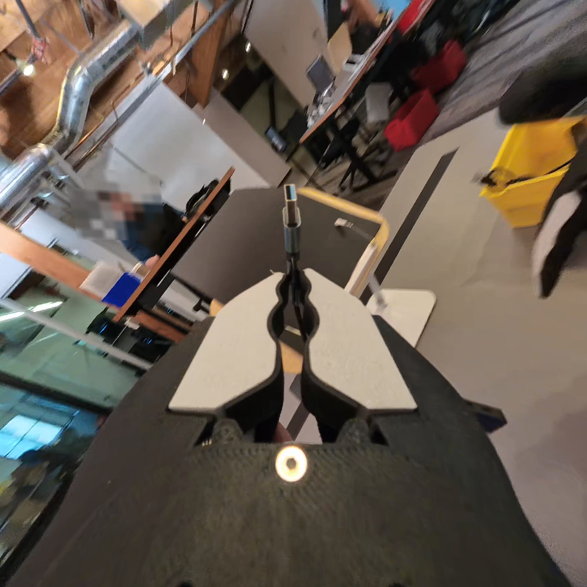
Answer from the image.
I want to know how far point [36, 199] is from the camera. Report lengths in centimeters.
308.5 centimeters.

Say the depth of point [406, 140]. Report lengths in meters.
I'd estimate 2.498 meters.

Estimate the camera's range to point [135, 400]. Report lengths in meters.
Its depth is about 0.065 meters.

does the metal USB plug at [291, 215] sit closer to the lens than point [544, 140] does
Yes

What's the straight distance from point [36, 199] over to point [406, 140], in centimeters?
About 442.0 centimeters apart.

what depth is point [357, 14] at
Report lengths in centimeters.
Its depth is about 327.7 centimeters.

